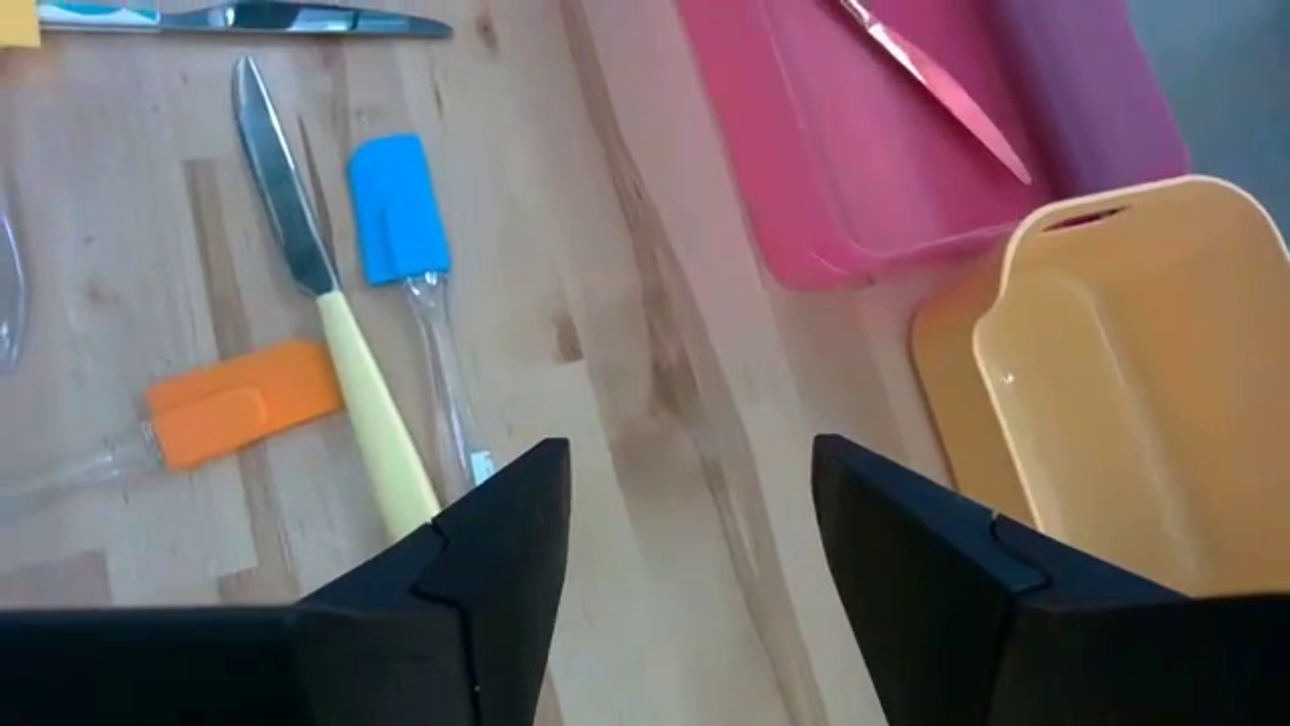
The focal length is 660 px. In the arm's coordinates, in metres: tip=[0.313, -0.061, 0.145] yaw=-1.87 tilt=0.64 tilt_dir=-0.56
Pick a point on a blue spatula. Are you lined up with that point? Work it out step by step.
Blue spatula: at (396, 208)
Where the gripper would land if lowered straight down: (592, 503)
Offset right in the image ~ -0.082 m
Offset up in the image ~ 0.112 m
Image right, in the arm's axes = (cos(yaw), sin(yaw)) = (cos(-1.87), sin(-1.87)) = (-0.295, -0.956)
Image up, in the arm's axes = (-sin(yaw), cos(yaw)) = (0.956, -0.295)
Move = offset right * image right + offset up * image up = -0.082 * (-0.295, -0.956) + 0.112 * (0.956, -0.295) = (0.131, 0.045) m
Goal = tip + move = (0.313, -0.061) + (0.131, 0.045) = (0.444, -0.016) m
Length of the move = sqrt(0.131**2 + 0.045**2) = 0.139 m
Lined up (within 0.02 m)? 0.139 >= 0.02, so no
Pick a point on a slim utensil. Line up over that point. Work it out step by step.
Slim utensil: at (400, 482)
Where the gripper would land if lowered straight down: (592, 503)
Offset right in the image ~ -0.071 m
Offset up in the image ~ 0.005 m
Image right, in the arm's axes = (cos(yaw), sin(yaw)) = (cos(-1.87), sin(-1.87)) = (-0.295, -0.956)
Image up, in the arm's axes = (-sin(yaw), cos(yaw)) = (0.956, -0.295)
Move = offset right * image right + offset up * image up = -0.071 * (-0.295, -0.956) + 0.005 * (0.956, -0.295) = (0.026, 0.066) m
Goal = tip + move = (0.313, -0.061) + (0.026, 0.066) = (0.339, 0.005) m
Length of the move = sqrt(0.026**2 + 0.066**2) = 0.071 m
Lined up already (within 0.02 m)? 0.071 >= 0.02, so no
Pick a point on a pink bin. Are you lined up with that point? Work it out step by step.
Pink bin: at (875, 188)
Where the gripper would land if lowered straight down: (592, 503)
Offset right in the image ~ 0.136 m
Offset up in the image ~ 0.153 m
Image right, in the arm's axes = (cos(yaw), sin(yaw)) = (cos(-1.87), sin(-1.87)) = (-0.295, -0.956)
Image up, in the arm's axes = (-sin(yaw), cos(yaw)) = (0.956, -0.295)
Move = offset right * image right + offset up * image up = 0.136 * (-0.295, -0.956) + 0.153 * (0.956, -0.295) = (0.106, -0.175) m
Goal = tip + move = (0.313, -0.061) + (0.106, -0.175) = (0.419, -0.236) m
Length of the move = sqrt(0.106**2 + (-0.175)**2) = 0.205 m
Lined up (within 0.02 m)? 0.205 >= 0.02, so no
